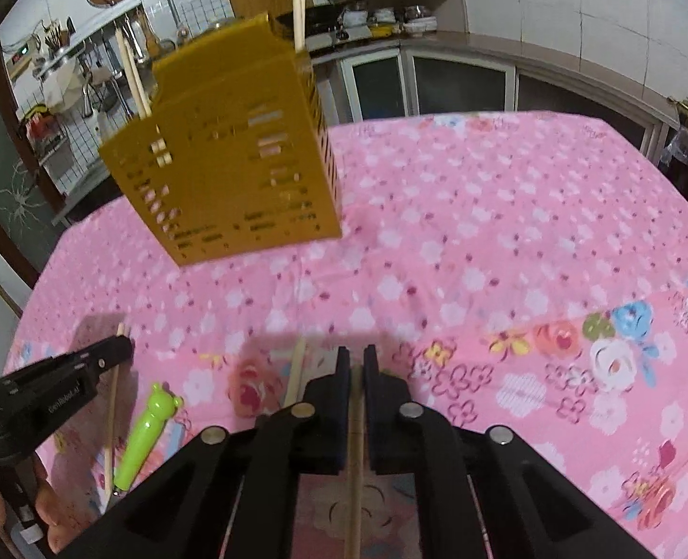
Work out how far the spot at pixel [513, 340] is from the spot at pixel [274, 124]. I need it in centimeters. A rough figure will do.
18cm
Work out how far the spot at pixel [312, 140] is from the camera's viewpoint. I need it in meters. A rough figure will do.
0.15m
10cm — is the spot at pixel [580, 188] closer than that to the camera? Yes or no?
no
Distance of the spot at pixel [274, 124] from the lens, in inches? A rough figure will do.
6in
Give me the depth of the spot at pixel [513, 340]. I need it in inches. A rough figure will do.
5in
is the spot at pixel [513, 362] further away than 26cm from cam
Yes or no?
no
